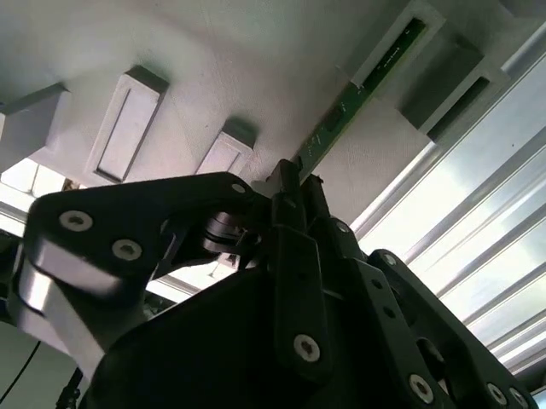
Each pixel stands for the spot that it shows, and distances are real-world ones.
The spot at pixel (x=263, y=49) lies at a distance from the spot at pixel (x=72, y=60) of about 9 centimeters.
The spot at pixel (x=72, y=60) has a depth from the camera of 15 centimeters.
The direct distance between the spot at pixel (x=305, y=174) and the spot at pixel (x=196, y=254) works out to 7 centimeters.
